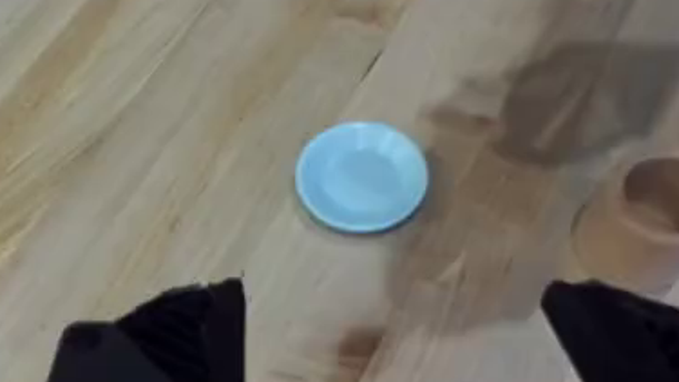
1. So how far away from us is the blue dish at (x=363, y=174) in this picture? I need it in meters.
about 0.418 m
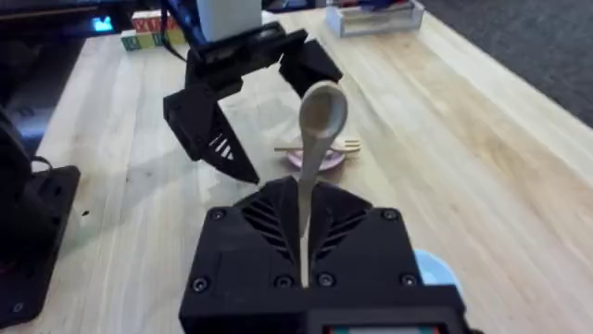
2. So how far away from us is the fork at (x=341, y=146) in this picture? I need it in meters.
about 0.441 m
